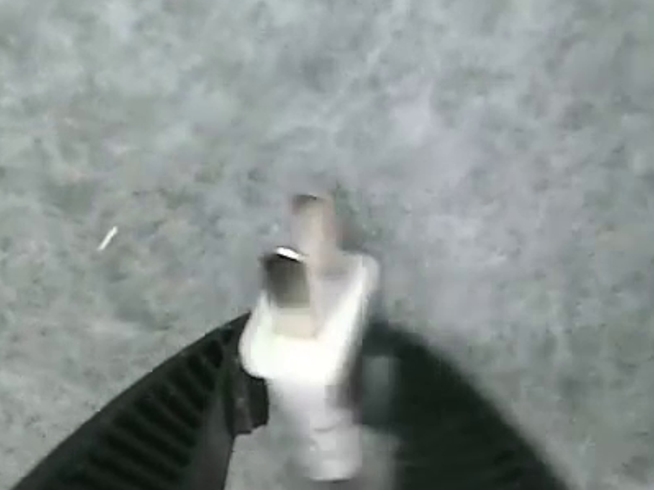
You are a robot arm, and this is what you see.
Measured from the camera, the held plug at 310,379 is 11.0cm away.
The camera is separated from the spot at pixel 648,326 by 12.5cm.
Seen from the camera, the spot at pixel 546,367 lies further off than the spot at pixel 584,125 by about 2.1cm.
In this image, the depth of the spot at pixel 456,46 is roughly 10.3cm.
Looking through the camera, the spot at pixel 164,200 is about 11.4cm away.
